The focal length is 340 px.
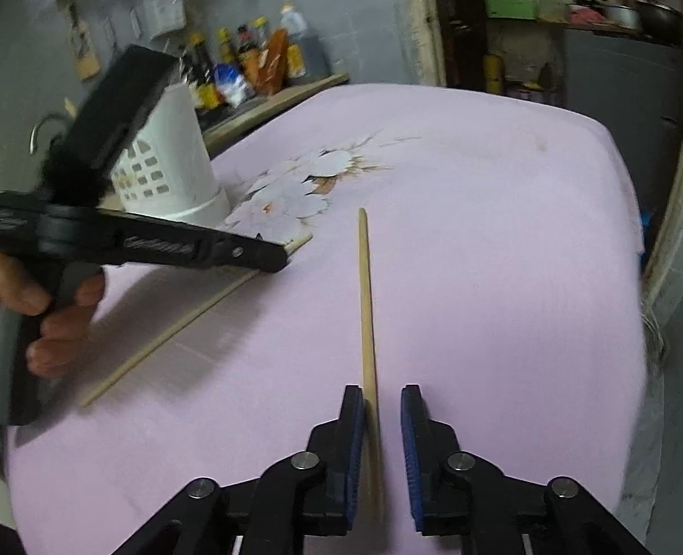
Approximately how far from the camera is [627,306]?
0.123m

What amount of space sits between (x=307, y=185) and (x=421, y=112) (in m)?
0.194

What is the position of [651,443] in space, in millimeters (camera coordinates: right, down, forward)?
(776, 406, 510)

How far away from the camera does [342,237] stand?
21.9 centimetres

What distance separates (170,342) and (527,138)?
33.9cm

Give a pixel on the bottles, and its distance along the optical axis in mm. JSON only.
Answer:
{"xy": [247, 66], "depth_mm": 889}

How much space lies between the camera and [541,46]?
134.9 centimetres

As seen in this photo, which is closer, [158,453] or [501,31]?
[158,453]

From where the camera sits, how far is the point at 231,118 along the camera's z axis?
0.691m

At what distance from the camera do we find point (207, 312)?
19.7cm

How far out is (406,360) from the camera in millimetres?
138

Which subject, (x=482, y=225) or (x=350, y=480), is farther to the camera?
(x=482, y=225)

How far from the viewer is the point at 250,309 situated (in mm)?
189

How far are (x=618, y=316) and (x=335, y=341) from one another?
0.450 ft

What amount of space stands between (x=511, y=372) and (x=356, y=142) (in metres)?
0.290

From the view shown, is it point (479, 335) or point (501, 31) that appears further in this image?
point (501, 31)

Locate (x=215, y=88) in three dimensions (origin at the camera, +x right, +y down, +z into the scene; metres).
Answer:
(-0.374, -0.548, 0.830)

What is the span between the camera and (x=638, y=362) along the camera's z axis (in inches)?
4.14
